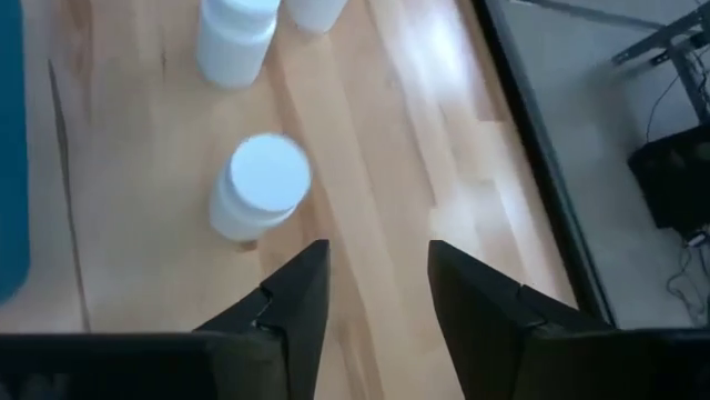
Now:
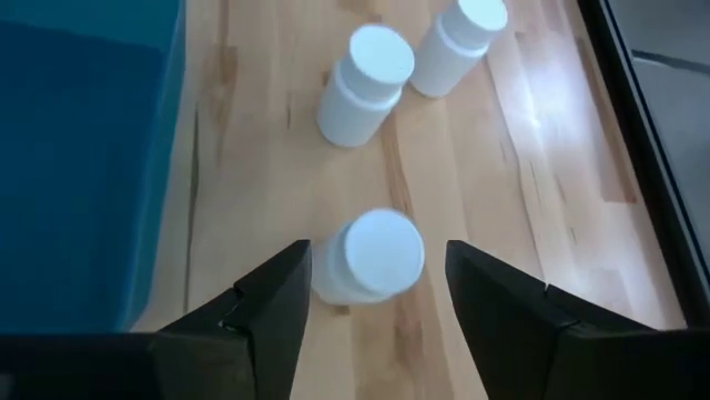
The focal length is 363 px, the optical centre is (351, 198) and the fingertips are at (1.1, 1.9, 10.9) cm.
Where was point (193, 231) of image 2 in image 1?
[71, 190]
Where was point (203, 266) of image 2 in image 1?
[88, 222]
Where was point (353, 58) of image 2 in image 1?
out of view
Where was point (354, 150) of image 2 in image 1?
[241, 90]
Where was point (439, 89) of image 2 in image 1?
[322, 22]
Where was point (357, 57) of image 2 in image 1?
out of view
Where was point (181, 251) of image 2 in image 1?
[60, 211]
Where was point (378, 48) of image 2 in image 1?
out of view
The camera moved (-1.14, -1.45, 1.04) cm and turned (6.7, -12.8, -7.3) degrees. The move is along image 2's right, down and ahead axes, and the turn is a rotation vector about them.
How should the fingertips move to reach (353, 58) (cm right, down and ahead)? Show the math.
Match in image 1: out of view, so can't triangulate
Depth by eye ≈ 17.7 cm
Right of the camera = (x − centre x) × depth ÷ focal length = (353 − 351) × 17.7 ÷ 363 = 0.1 cm
Down from the camera = (y − centre y) × depth ÷ focal length = (58 − 198) × 17.7 ÷ 363 = -6.8 cm
Offset = (right, down, depth) − fingertips = (0.1, -6.8, 17.7) − (1.1, 1.9, 10.9) = (-1.0, -8.7, 6.8) cm
If I closed now, would that point be between the fingertips? no
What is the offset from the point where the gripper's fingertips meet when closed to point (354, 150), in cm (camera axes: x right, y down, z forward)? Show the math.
Match in image 1: (241, 90)
Lens distortion: small
With the camera's turn undone = (241, 90) rotated by (-6.7, 12.8, 7.3) degrees = (338, 131)
Parallax in y = 131 − 150 = -19 px
Pixels from centre = 131 − 198 = -67 px
Depth = (focal length × move down − pixels from centre × move ahead) ÷ parallax = (363 × (-1.45) − (-67) × 1.04) ÷ (-19) = (-526.35 − (-69.68)) ÷ (-19) = -456.67 ÷ (-19) = 24.0 cm
Right of the camera = (x − centre x) × depth ÷ focal length = (354 − 351) × 24.0 ÷ 363 = 0.2 cm
Down from the camera = (y − centre y) × depth ÷ focal length = (150 − 198) × 24.0 ÷ 363 = -3.2 cm
Offset = (right, down, depth) − fingertips = (0.2, -3.2, 24.0) − (1.1, 1.9, 10.9) = (-0.9, -5.1, 13.1) cm
If I closed now, would that point be between the fingertips? no
